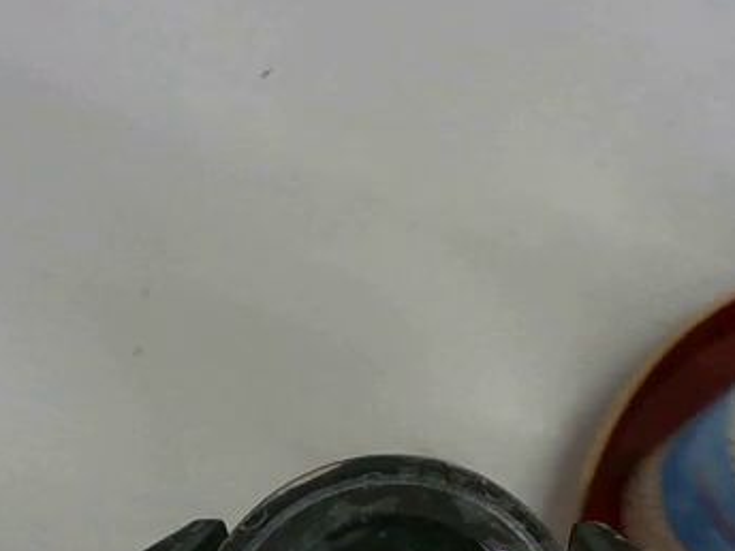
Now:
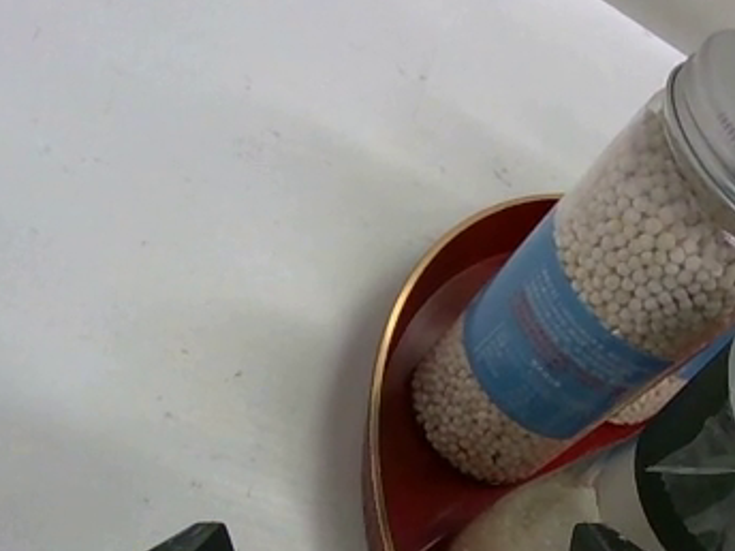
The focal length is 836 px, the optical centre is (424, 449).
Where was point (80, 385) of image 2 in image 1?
hidden
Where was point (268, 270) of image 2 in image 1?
[493, 380]
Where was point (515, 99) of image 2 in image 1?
out of view
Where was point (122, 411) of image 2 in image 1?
hidden
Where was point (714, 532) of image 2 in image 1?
out of view
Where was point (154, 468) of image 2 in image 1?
out of view
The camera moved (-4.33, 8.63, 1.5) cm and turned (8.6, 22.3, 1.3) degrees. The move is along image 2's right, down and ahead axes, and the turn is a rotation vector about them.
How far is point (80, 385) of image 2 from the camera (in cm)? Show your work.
Match in image 1: hidden, so can't triangulate
Depth by eye ≈ 24.3 cm
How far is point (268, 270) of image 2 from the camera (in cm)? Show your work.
Match in image 1: (493, 380)
Lens distortion: small
Corrected for the turn = (493, 380) rotated by (-8.6, -22.3, -1.3) degrees = (158, 509)
Shift in y = 509 - 270 = 239 px
Pixels from centre = 509 - 449 = 60 px
Depth = (focal length × move down - pixels from centre × move ahead) / shift = (836 × 8.63 - 60 × 1.5) / 239 = (7214.68 - 90) / 239 = 7124.68 / 239 = 29.8 cm
